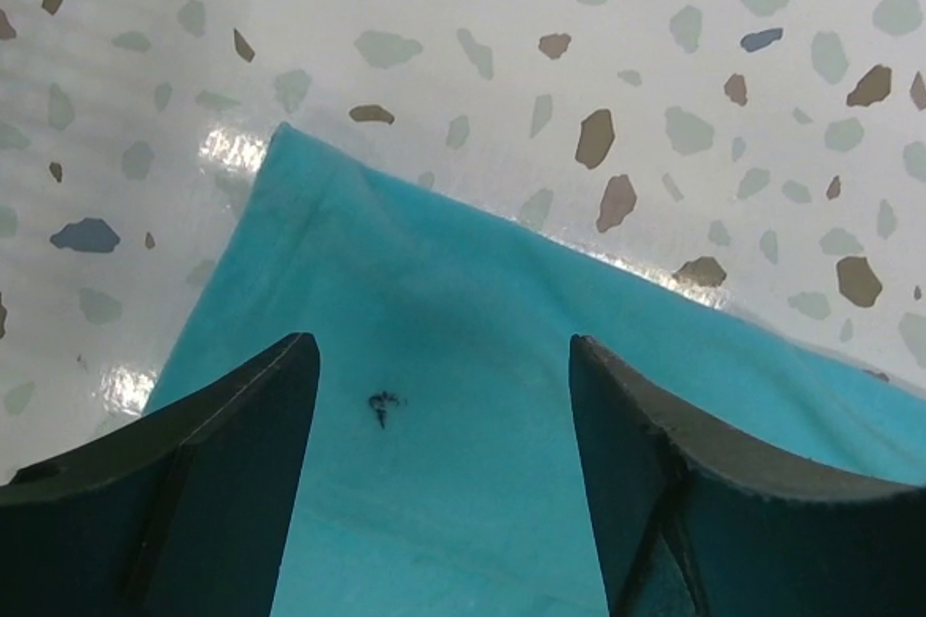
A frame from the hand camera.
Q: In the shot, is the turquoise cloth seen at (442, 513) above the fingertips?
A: No.
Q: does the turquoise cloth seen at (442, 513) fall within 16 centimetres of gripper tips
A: Yes.
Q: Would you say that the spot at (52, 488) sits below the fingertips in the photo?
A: Yes.
